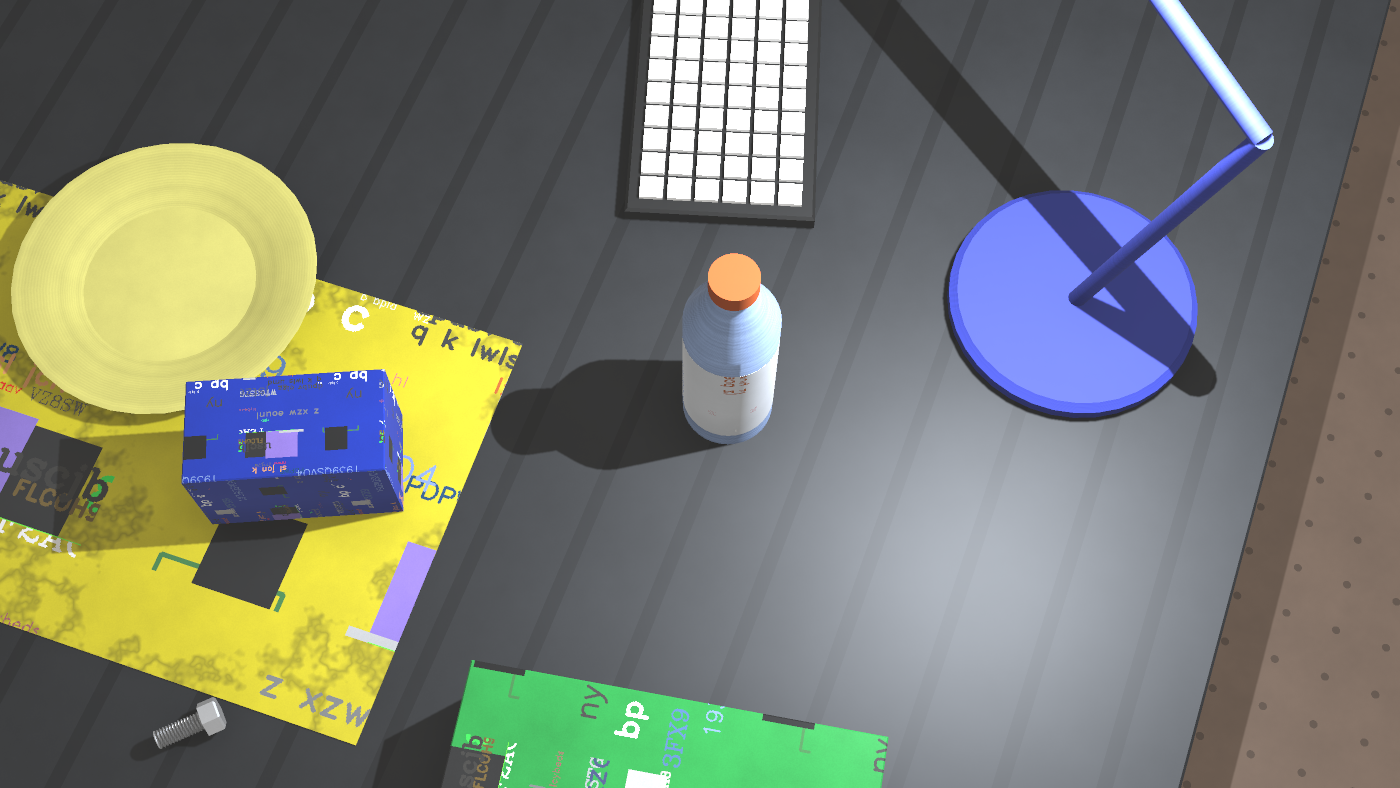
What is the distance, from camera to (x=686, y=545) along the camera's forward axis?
44.03 inches

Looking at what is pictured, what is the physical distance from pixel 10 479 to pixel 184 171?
0.24m

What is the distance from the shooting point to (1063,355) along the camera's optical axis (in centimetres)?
115.3

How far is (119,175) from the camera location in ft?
3.95

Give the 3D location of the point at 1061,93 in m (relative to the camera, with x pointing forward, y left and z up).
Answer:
(1.253, -0.258, 0.214)

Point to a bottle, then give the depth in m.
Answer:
[730, 352], 1.023 m

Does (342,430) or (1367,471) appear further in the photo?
(1367,471)

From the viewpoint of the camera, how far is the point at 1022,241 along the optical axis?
118.6cm

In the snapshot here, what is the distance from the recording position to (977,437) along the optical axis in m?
1.15

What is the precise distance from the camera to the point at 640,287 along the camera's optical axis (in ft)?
3.90

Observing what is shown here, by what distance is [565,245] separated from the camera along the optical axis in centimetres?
120.2

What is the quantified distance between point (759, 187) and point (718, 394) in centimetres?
19.4

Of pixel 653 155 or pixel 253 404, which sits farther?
pixel 653 155

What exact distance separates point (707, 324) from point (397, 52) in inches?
15.34

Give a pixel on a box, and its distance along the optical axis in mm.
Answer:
(293, 446), 1060 mm

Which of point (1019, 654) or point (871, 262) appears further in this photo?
point (871, 262)

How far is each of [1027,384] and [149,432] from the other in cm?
57.3

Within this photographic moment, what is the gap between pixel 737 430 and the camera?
112.5cm

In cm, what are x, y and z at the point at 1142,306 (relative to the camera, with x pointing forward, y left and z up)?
(116.7, -29.4, 5.8)
